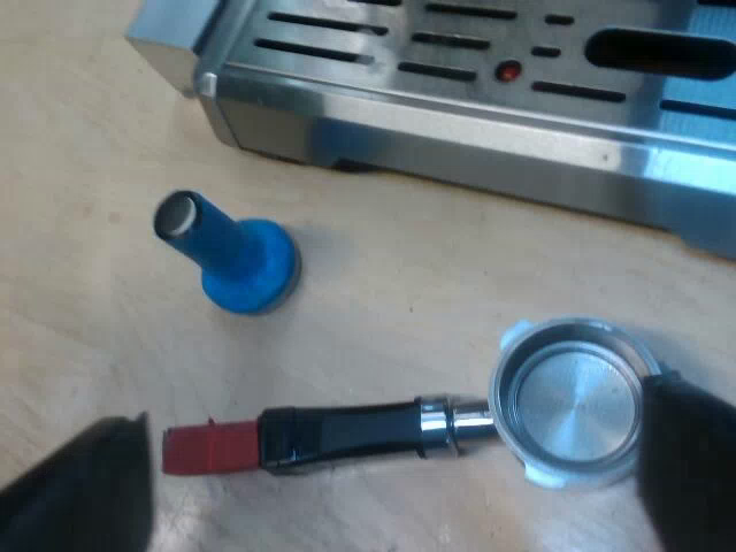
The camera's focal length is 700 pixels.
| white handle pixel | No white handle in view. |
| deeper of pixel (x=535, y=507) and pixel (x=75, y=265) | Pixel (x=75, y=265). |
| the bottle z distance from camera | No bottle in view. |
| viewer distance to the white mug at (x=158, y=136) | White mug not visible. |
